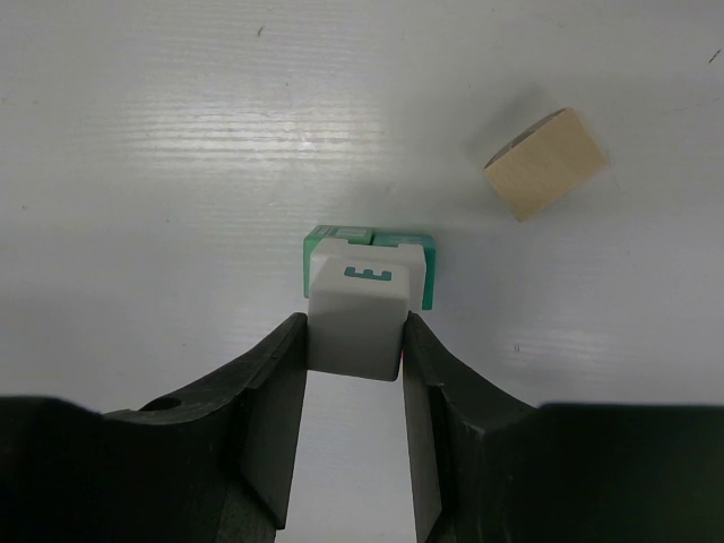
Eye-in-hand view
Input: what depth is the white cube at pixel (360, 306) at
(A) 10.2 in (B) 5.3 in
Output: B
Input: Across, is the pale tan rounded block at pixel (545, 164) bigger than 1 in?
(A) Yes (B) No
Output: A
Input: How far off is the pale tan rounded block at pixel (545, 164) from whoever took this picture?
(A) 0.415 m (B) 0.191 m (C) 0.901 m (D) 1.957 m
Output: B
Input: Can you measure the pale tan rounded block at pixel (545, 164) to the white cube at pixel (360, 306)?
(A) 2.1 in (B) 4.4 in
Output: B
